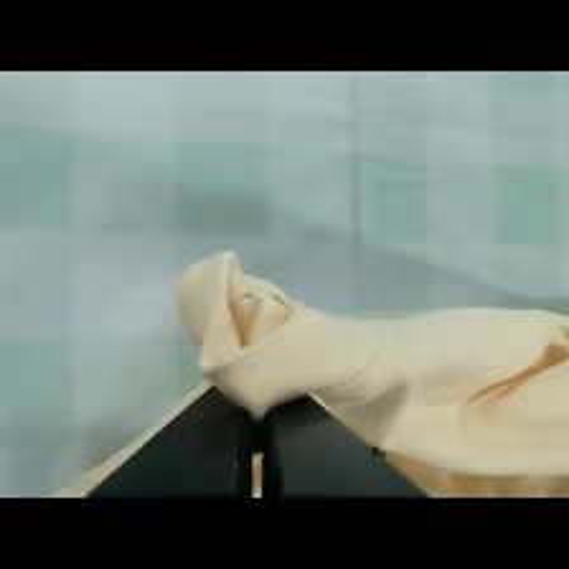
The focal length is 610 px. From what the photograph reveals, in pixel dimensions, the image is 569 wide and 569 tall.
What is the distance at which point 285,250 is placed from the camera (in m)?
0.258

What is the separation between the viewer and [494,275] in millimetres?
294

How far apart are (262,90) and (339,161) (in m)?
0.045

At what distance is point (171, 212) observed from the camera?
0.243 metres

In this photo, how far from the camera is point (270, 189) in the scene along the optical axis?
0.258 metres

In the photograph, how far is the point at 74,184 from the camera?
231 mm

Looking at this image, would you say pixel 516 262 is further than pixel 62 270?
Yes

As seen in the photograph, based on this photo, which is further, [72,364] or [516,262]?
[516,262]

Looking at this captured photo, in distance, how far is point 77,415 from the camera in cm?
22.6

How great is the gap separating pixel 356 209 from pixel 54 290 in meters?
0.132

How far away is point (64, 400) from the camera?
22.5cm

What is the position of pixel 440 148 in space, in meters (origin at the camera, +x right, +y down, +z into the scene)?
(0.083, -0.069, 0.289)

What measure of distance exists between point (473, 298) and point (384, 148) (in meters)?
0.082

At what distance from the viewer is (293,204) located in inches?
10.27

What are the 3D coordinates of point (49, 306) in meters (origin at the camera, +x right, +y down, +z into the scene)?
(-0.080, 0.004, 0.225)

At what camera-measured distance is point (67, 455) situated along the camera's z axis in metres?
0.224

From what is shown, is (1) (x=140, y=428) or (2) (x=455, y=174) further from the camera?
(2) (x=455, y=174)

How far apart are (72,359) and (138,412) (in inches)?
1.26

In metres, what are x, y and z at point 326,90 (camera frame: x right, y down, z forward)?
(0.027, -0.091, 0.270)
